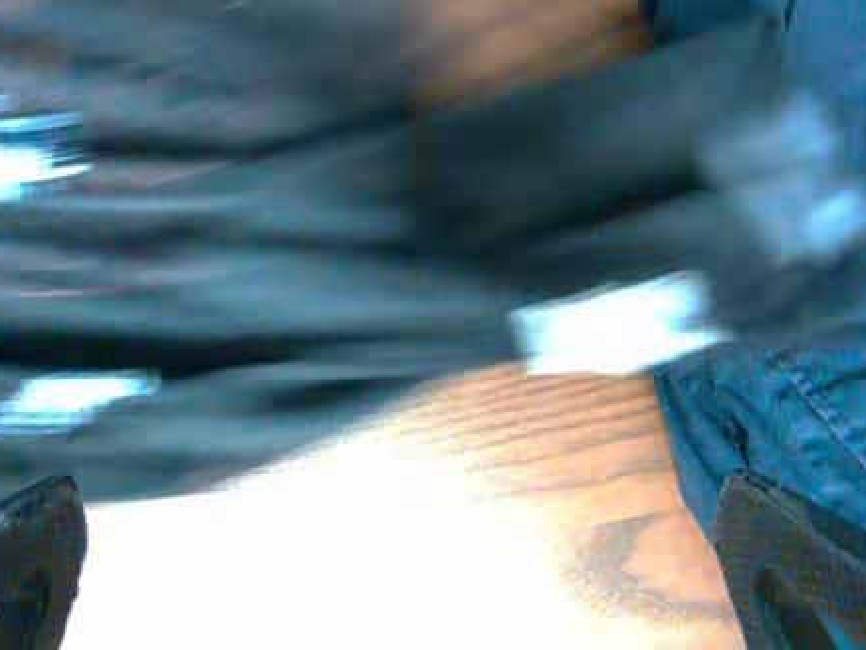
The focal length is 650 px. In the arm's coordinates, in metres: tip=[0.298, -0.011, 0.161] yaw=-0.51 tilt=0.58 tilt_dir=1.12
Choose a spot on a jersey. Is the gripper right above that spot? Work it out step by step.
Jersey: pixel (163, 276)
Spot straight below the gripper: (412, 436)
Error right in the picture ≈ -0.107 m
Error up in the picture ≈ 0.066 m
Picture right, in the arm's axes = (cos(yaw), sin(yaw)) = (cos(-0.51), sin(-0.51)) = (0.873, -0.488)
Picture up, in the arm's axes = (-sin(yaw), cos(yaw)) = (0.488, 0.873)
Move = error right × picture right + error up × picture up = -0.107 × (0.873, -0.488) + 0.066 × (0.488, 0.873) = (-0.061, 0.110) m
Target = tip + move = (0.298, -0.011) + (-0.061, 0.110) = (0.237, 0.099) m
Distance to move = √((-0.061)² + 0.110²) = 0.126 m
Lined up (within 0.02 m)? 0.126 ≥ 0.02, so no
